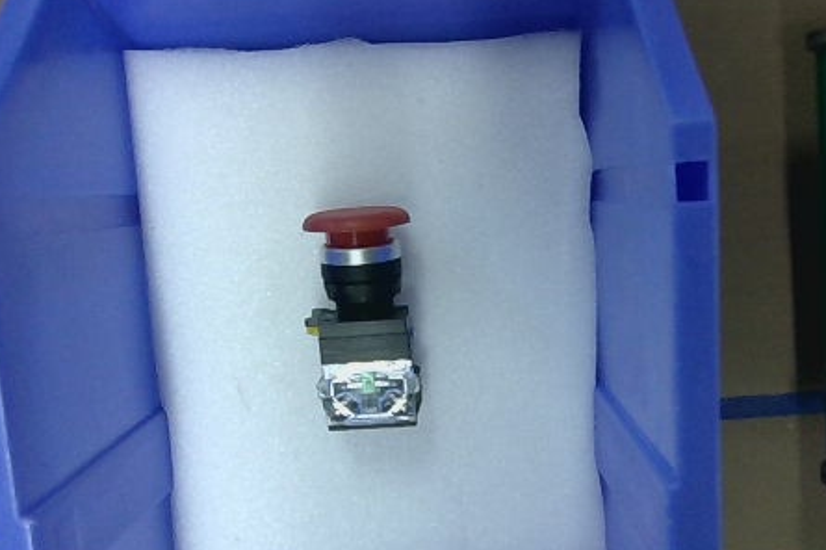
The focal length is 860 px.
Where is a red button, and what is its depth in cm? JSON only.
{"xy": [353, 227], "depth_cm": 29.6}
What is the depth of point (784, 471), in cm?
37.6
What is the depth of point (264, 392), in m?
0.34
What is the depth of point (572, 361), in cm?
33.5
